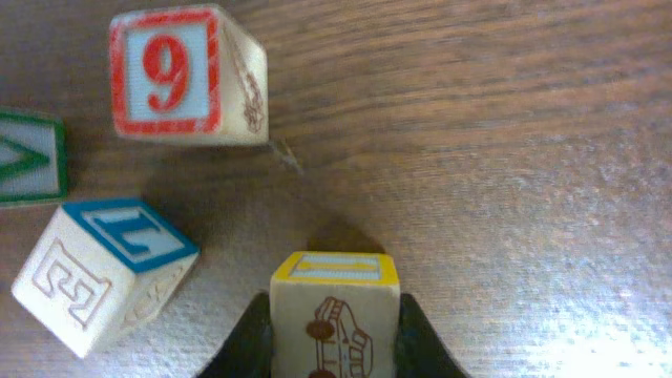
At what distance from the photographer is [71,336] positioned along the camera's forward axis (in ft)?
0.301

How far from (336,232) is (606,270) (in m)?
0.078

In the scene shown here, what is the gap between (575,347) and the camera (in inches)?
3.86

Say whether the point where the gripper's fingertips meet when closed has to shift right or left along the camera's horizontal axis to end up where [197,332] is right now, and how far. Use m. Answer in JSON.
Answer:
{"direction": "left", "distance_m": 0.047}

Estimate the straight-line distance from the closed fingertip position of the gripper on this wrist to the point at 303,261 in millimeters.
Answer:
16

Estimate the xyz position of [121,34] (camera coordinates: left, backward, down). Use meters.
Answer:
(0.053, -0.084, -0.039)

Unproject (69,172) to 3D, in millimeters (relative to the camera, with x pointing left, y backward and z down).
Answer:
(99, -127, -6)

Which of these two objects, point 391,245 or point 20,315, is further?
point 20,315

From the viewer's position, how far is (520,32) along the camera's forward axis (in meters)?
0.098

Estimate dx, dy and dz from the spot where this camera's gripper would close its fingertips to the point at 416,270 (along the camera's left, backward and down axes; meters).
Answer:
(-0.026, -0.011, -0.009)

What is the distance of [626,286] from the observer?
0.312 ft

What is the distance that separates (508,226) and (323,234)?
0.056 m

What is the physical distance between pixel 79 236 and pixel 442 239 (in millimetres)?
102

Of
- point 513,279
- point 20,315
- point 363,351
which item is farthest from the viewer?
point 20,315

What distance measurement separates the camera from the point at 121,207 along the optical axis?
10.8cm

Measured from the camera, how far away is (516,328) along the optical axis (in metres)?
0.101

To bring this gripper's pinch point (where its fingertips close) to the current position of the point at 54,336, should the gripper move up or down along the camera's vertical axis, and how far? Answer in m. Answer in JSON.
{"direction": "down", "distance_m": 0.023}

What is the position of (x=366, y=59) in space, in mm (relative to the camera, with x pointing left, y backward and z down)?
(-11, -106, -40)

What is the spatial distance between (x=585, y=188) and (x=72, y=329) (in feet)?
0.484

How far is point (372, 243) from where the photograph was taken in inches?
4.24

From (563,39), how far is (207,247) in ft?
0.419

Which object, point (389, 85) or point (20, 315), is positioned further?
point (20, 315)

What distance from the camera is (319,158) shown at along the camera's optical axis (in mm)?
110

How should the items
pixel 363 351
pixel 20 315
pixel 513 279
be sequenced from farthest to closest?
pixel 20 315 → pixel 513 279 → pixel 363 351

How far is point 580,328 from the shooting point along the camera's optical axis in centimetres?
9.8

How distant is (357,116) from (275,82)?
29 mm
